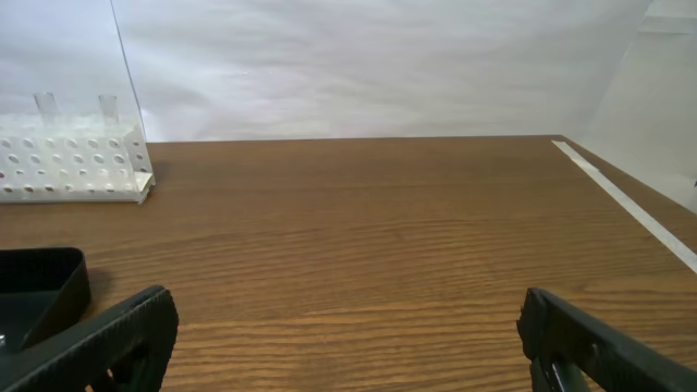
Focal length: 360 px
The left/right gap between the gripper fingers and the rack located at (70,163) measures 323 mm to the left.
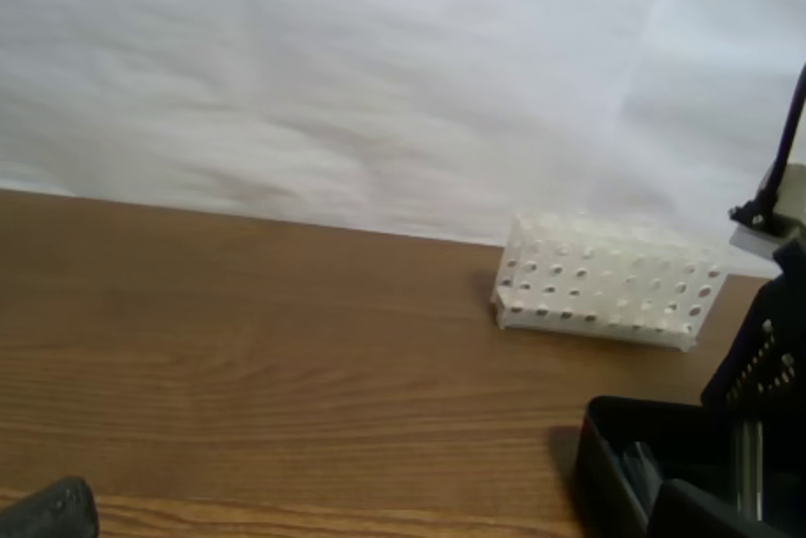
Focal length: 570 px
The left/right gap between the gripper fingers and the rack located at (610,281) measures 180 mm to the right.
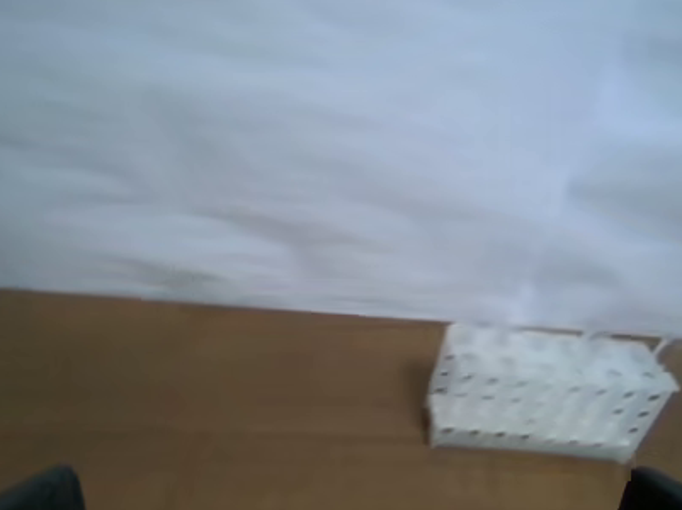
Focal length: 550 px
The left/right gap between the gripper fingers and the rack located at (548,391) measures 140 mm to the right.
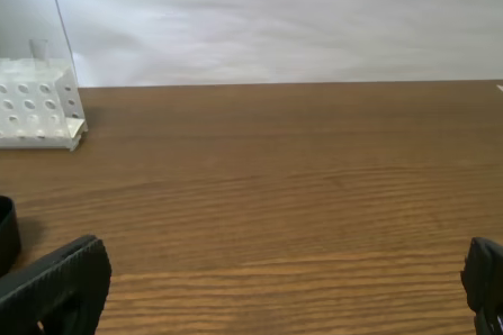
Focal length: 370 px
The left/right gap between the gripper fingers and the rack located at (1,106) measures 319 mm to the left.
